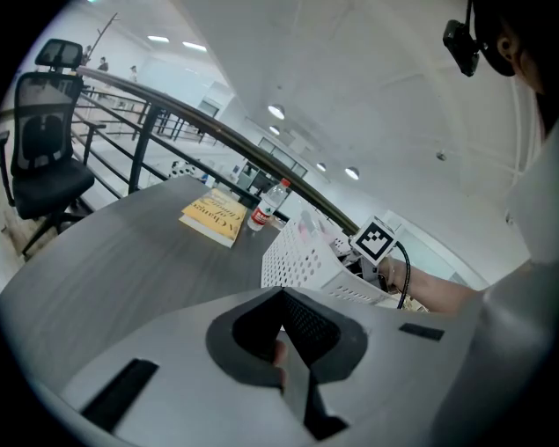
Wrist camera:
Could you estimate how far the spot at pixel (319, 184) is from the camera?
About 21.3 feet.

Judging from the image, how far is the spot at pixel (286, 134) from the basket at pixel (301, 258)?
About 21.3 feet.

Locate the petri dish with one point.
I'd need a view that shows the petri dish, and this one doesn't.

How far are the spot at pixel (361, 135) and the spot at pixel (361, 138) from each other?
About 0.3 feet.

